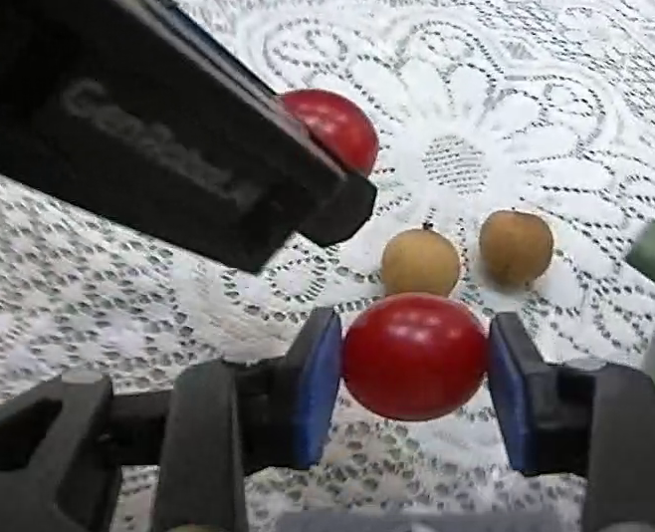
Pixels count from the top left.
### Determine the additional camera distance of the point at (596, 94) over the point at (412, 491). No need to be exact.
0.16 m.

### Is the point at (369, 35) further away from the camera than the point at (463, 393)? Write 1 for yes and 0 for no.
1

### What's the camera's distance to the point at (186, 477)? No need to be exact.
0.07 m.

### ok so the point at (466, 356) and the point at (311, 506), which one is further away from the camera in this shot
The point at (311, 506).

